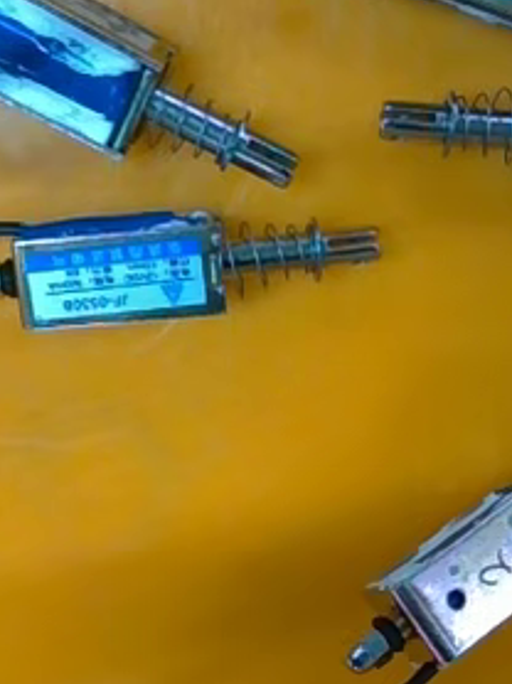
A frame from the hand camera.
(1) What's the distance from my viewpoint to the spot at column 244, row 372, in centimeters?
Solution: 15.7cm
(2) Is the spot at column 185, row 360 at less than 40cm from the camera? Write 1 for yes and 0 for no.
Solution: 1
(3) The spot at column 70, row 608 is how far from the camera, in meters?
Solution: 0.166m
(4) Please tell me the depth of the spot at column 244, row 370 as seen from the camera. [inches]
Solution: 6.2in
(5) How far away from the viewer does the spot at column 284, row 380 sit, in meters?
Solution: 0.157m
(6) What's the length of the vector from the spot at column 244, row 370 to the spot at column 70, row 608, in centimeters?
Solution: 5.3cm
